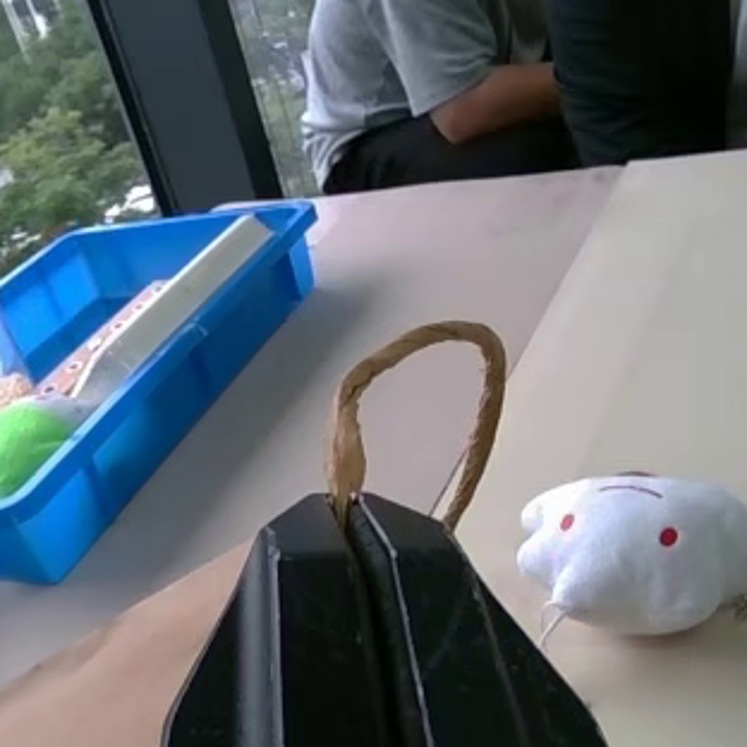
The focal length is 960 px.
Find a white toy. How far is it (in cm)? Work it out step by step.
Position in the image: (640, 554)
Opposite edges: (645, 475), (645, 633)
Size in pixels = 633 - 475 = 158 px
Physical size ≈ 5.4 cm
Depth = focal length * physical size / size in pixels = 960 * 5.4 / 158 = 32.8 cm
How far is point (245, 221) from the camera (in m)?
0.617
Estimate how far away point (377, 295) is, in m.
0.625
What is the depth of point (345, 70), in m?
1.180
